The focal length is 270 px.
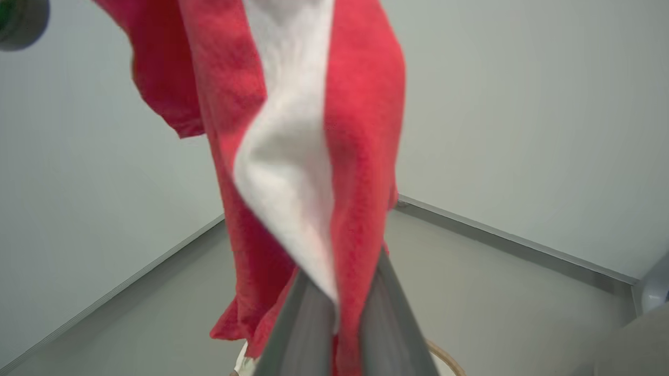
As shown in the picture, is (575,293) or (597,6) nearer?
(597,6)

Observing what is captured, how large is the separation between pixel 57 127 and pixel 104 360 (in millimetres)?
446

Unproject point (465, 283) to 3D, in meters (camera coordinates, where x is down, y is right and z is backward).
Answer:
(0.223, 0.304, -0.615)

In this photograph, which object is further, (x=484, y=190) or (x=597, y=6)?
(x=484, y=190)

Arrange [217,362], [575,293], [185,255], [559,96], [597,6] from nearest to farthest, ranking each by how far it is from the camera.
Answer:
1. [597,6]
2. [559,96]
3. [217,362]
4. [575,293]
5. [185,255]

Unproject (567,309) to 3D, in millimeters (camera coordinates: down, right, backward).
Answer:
(263, 500, -552)

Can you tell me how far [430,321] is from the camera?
54.8 centimetres

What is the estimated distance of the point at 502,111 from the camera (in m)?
0.508

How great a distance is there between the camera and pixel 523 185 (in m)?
0.550

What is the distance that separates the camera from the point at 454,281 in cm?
62.3

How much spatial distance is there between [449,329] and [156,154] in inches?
27.01

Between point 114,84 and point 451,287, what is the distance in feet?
2.546

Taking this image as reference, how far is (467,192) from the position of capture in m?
0.631

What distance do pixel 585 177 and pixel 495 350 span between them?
0.369 meters

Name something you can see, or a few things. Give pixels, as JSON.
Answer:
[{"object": "cloth", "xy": [293, 126]}]

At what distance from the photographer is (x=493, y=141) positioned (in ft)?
1.783

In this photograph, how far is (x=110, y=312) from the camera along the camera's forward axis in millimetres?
586

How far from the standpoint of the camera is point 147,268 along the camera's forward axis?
1.947 ft
